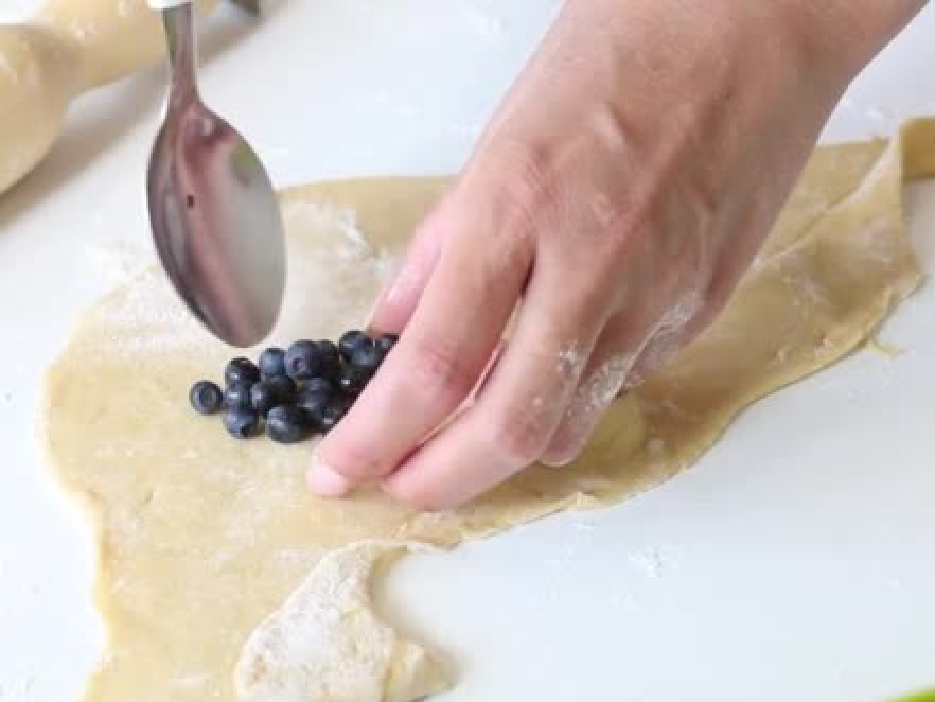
(1) If you measured straight from the pile of blueberry at [293, 387] to the surface at [808, 569] with a ruler, what would you get? Tell me briefly.
Solution: Just about 13.5 centimetres.
(2) What's the depth to the pile of blueberry? Tell me briefly.
Solution: Its depth is about 59.9 centimetres.
(3) Using depth, how far is the surface at [738, 495] from the surface at [721, 597]? Tell me briefly.
Solution: I get 3.5 centimetres.
(4) Tell me how far into the scene the surface at [721, 597] sits, measured from the camera. Tell me briefly.
Solution: The surface at [721, 597] sits about 56.7 centimetres away.
(5) Looking at this photo, what's the depth of the surface at [738, 495]? Tell me briefly.
Solution: It's roughly 59.3 centimetres from the lens.
